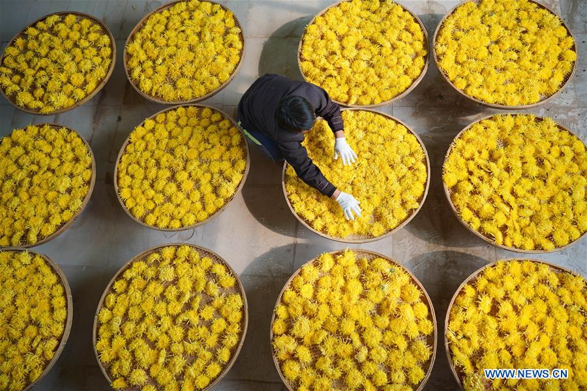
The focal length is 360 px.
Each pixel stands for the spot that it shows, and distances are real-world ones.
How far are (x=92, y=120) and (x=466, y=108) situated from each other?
343 cm

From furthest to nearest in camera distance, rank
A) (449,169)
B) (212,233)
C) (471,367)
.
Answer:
(212,233) → (449,169) → (471,367)

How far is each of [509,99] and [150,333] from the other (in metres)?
3.05

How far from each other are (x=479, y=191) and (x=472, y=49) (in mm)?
1168

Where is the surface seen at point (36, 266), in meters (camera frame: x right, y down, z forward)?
(-1.90, 0.53, 2.67)

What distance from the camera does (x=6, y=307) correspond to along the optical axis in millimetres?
2537

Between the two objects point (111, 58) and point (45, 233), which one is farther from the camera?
point (111, 58)

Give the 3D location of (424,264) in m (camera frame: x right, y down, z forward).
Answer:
(1.02, 0.54, 2.80)

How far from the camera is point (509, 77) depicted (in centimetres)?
275

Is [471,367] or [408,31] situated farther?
[408,31]

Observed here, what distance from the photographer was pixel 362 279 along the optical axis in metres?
2.43

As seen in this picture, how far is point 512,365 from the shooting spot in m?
2.16

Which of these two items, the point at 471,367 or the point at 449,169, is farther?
the point at 449,169

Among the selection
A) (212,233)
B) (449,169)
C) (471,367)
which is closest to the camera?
(471,367)

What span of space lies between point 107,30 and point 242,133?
67.2 inches

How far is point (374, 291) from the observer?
7.72 feet

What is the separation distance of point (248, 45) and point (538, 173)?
2.74 m

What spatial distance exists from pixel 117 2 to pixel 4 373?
3550mm

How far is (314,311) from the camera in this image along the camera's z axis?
2346 mm

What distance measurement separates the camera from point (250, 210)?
3.07m

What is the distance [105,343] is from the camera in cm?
241

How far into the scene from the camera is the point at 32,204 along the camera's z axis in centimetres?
277

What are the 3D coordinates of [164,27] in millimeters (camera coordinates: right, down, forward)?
(-1153, -1509, 3225)
